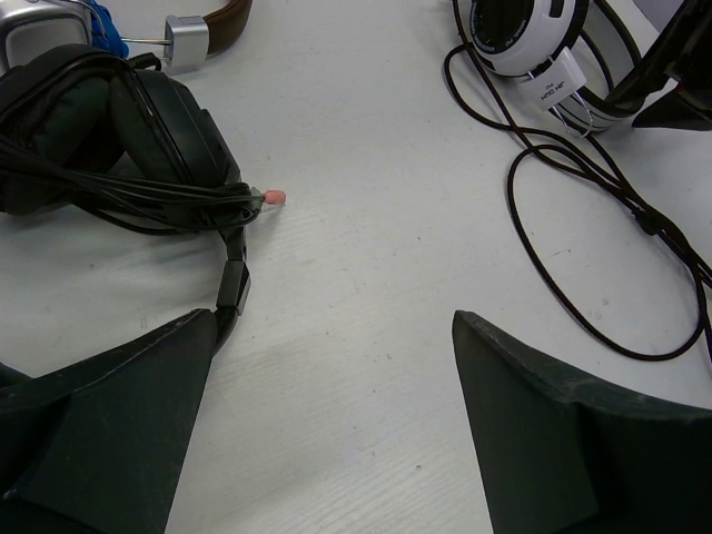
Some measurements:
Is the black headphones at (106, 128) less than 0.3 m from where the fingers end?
yes
